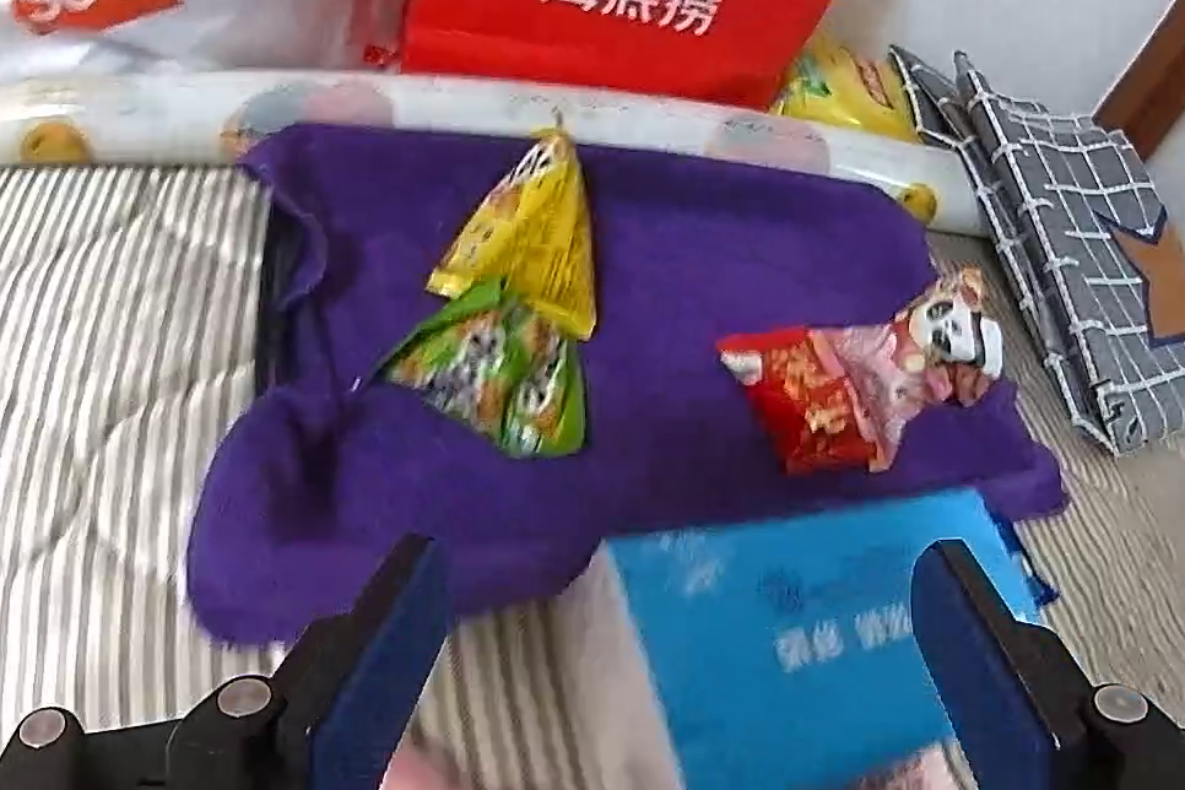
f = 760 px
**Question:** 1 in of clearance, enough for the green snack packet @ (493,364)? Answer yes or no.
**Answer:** No.

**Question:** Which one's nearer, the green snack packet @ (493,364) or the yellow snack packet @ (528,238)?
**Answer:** green snack packet

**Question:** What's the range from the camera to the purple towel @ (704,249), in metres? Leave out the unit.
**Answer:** 0.386

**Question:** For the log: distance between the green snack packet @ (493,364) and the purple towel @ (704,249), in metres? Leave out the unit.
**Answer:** 0.167

